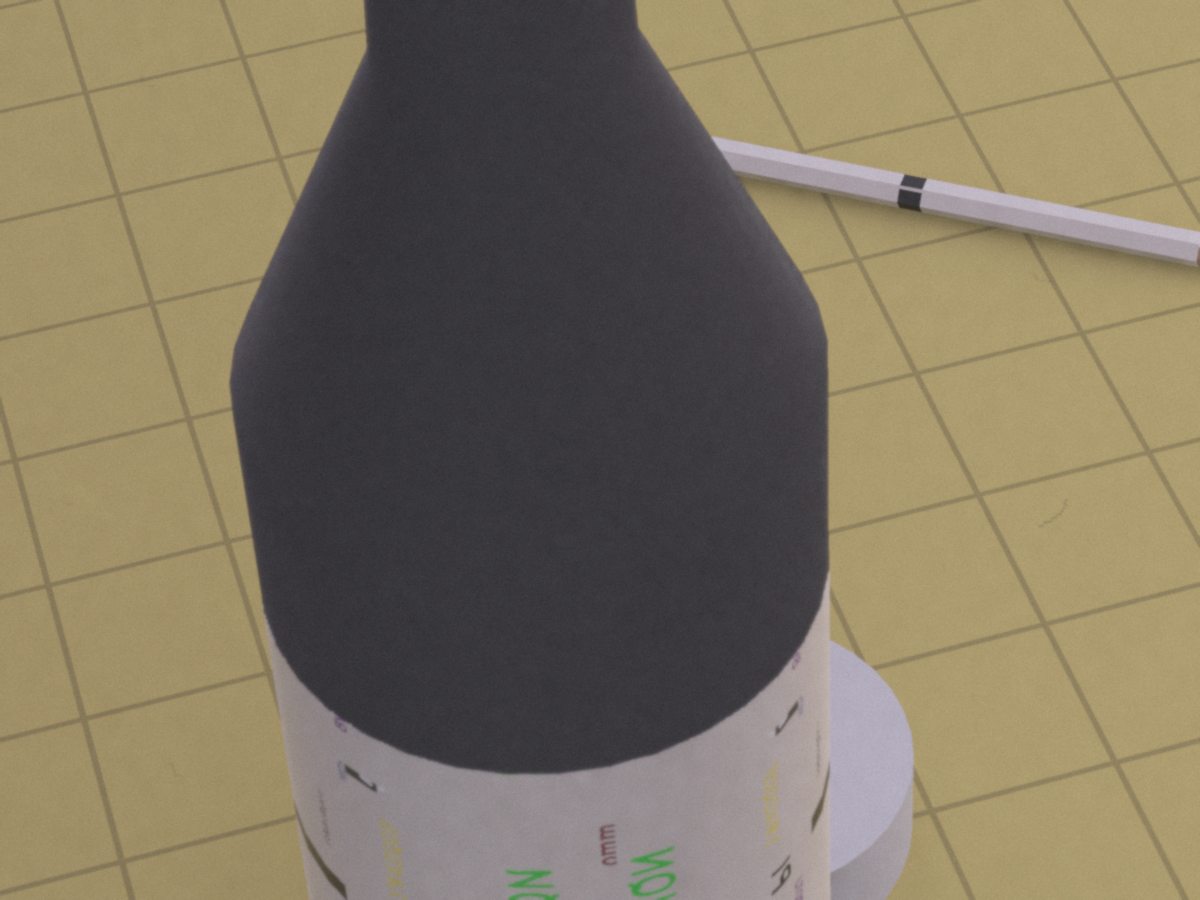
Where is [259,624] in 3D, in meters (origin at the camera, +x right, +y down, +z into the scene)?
(-0.063, 0.032, 0.708)

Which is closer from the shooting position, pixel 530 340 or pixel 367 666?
pixel 530 340

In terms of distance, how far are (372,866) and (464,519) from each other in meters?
0.074

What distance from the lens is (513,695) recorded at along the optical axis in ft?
1.561

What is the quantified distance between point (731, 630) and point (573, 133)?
0.073 m

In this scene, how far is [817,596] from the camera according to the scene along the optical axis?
0.501 m

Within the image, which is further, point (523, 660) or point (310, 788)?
point (310, 788)

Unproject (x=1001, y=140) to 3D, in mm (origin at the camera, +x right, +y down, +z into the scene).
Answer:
(83, -64, 793)

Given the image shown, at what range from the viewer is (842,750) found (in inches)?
25.85

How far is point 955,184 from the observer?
77.4 centimetres

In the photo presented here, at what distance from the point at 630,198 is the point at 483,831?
0.094 meters

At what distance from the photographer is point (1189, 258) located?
0.760 m

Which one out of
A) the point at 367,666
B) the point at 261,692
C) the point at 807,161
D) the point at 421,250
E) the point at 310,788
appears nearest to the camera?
the point at 421,250

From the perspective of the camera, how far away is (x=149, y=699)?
0.697m

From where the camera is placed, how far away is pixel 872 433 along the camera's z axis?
0.735m

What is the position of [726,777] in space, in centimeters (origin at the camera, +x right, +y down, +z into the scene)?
(1.6, 4.3, 50.0)

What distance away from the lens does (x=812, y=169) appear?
779mm

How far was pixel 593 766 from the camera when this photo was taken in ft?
1.596

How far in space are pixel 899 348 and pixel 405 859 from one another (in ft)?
0.880

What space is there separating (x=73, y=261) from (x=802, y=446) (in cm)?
33.4

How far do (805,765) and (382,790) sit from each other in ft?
0.194

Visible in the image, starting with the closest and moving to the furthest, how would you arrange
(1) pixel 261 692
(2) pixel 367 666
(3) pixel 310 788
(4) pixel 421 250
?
(4) pixel 421 250 → (2) pixel 367 666 → (3) pixel 310 788 → (1) pixel 261 692
